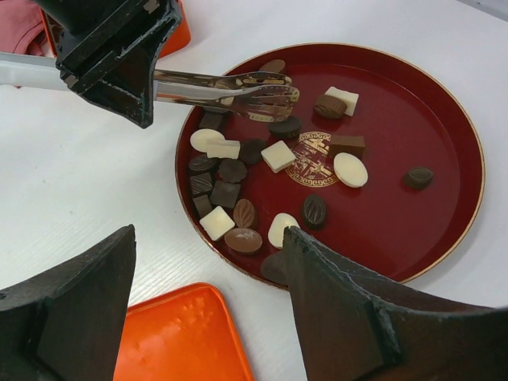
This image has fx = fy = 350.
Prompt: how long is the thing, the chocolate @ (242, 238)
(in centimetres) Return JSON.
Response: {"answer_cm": 4}

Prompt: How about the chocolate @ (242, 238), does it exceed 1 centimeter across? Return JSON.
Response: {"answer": true}

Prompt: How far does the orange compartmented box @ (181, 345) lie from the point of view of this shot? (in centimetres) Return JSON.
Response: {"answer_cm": 32}

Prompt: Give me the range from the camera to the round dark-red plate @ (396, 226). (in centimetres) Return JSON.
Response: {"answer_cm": 33}

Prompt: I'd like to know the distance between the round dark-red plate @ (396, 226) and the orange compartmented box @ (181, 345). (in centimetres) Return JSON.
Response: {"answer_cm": 23}

